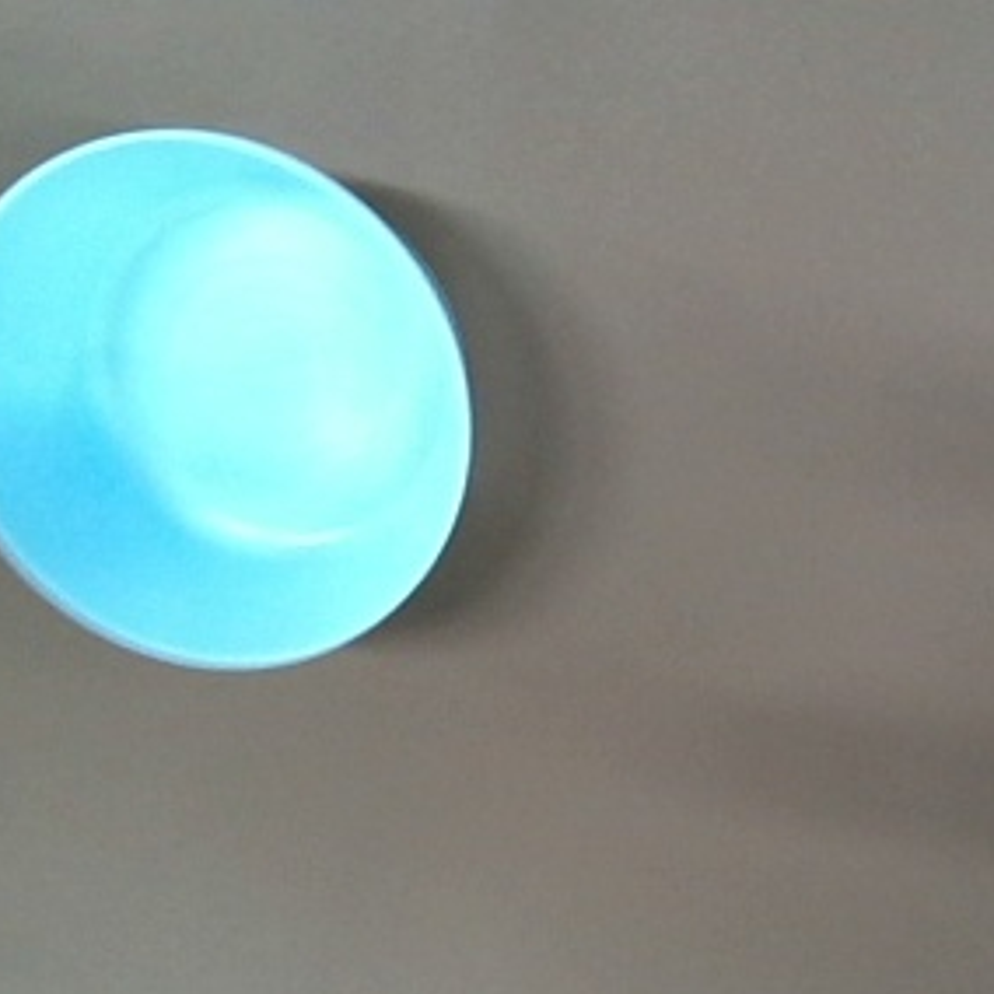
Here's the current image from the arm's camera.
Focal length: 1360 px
What's the camera depth reading for the blue bowl seen at (204, 400), in inches? Answer: 13.1 inches
Please work out how wide the blue bowl seen at (204, 400) is. (in inches) Answer: 4.7 inches
